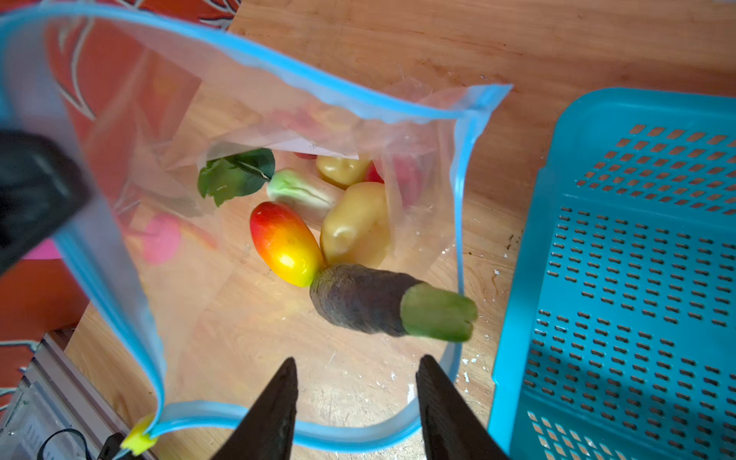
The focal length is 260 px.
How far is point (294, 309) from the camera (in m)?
0.320
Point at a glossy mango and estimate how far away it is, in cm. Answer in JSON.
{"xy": [284, 242], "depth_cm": 21.2}
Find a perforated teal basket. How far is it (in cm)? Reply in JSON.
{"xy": [621, 238], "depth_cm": 24.4}
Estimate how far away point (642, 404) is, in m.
0.220
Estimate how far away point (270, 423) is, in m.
0.065
